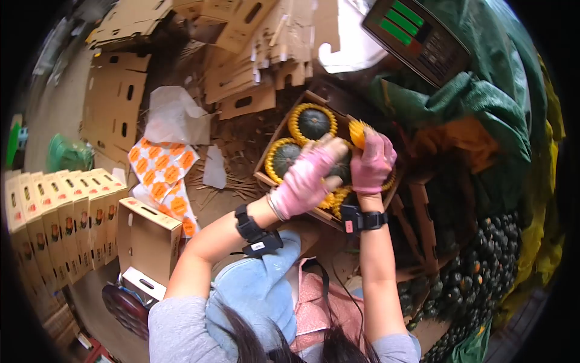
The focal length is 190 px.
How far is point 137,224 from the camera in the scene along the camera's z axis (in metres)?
0.446

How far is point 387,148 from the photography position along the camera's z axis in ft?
1.004

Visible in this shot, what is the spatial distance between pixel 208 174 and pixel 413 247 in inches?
26.84

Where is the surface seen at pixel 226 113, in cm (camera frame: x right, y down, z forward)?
(-16.2, -19.3, 46.3)

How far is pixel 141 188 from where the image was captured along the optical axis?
448 mm

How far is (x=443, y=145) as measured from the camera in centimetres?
37.0

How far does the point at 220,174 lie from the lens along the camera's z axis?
1.738ft

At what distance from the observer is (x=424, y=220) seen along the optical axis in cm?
37.5

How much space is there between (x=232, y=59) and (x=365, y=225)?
49.6 centimetres

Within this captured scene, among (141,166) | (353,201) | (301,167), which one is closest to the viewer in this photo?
(301,167)

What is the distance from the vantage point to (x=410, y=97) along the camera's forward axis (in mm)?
273

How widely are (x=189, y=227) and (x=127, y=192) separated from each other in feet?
1.084

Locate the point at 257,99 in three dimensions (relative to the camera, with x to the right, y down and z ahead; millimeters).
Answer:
(-65, -189, 381)

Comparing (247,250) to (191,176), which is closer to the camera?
(247,250)

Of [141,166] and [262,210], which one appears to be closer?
[262,210]

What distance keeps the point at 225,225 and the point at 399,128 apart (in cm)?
44.1

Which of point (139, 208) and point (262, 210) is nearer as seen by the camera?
point (262, 210)

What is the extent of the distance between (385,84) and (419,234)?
0.417 metres

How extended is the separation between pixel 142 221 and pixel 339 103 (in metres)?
0.682

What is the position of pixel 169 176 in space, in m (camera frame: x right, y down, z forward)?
(-0.339, -0.020, 0.460)

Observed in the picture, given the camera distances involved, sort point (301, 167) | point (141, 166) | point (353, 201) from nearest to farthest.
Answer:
point (301, 167)
point (353, 201)
point (141, 166)

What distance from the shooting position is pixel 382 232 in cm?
32.1

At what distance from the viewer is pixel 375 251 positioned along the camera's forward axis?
0.311 metres
